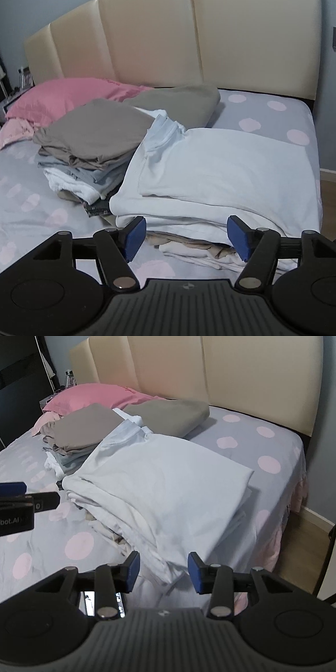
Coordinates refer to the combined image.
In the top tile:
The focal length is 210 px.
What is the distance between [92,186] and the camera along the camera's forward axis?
0.358 m

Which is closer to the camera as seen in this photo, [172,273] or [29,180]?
[172,273]

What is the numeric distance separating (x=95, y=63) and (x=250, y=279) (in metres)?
1.199

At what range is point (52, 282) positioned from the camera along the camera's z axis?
0.059 meters

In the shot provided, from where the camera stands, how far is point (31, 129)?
2.808 feet

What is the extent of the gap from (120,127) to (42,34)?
1195 millimetres

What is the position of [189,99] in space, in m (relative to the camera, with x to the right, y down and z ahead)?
(0.065, -0.216, 0.650)

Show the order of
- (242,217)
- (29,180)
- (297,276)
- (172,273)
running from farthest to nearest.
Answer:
(29,180) → (172,273) → (242,217) → (297,276)

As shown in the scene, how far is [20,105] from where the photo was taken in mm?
858

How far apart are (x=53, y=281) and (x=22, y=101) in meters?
1.119

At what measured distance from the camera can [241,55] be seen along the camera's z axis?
0.711m

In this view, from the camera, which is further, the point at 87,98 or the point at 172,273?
the point at 87,98

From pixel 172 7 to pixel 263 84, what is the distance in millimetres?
489

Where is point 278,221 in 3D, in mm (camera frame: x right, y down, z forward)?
(148, 73, 254)

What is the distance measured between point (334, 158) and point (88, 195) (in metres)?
1.110

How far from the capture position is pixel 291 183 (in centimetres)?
32.0

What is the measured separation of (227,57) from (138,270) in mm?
794

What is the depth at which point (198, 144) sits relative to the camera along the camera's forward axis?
0.414 metres

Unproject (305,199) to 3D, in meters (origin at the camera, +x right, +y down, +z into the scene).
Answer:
(0.229, 0.053, 0.300)

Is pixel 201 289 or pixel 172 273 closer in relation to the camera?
pixel 201 289

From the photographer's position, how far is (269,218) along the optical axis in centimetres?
25.8

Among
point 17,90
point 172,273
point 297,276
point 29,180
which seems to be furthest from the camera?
point 17,90

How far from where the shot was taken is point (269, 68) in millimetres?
694
